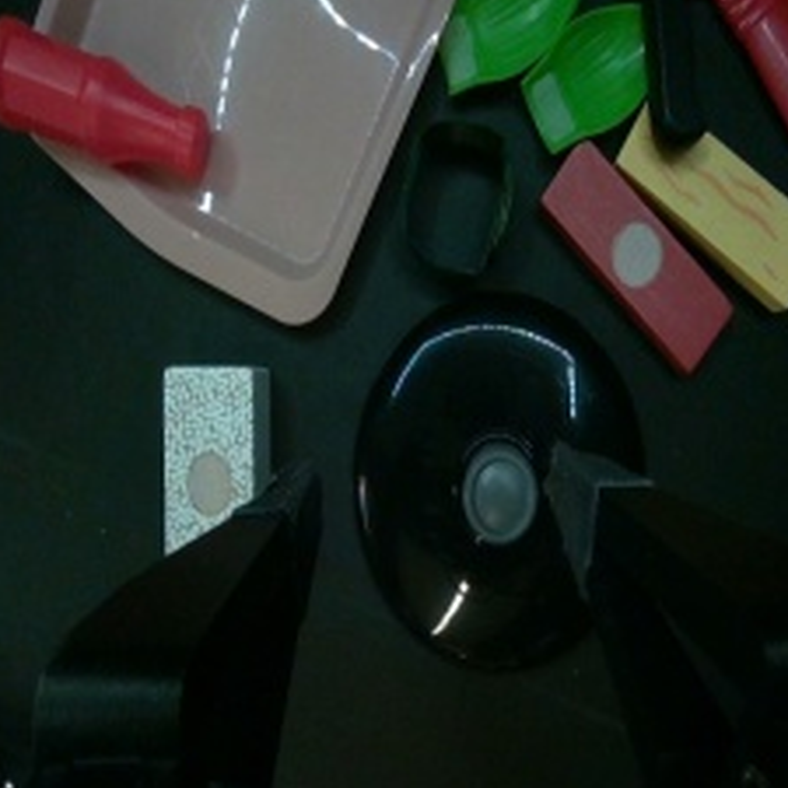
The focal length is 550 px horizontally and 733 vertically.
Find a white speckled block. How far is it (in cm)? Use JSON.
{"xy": [215, 418], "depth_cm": 20.8}
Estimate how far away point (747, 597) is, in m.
0.077
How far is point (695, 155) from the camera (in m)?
0.200
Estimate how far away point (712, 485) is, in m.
0.210
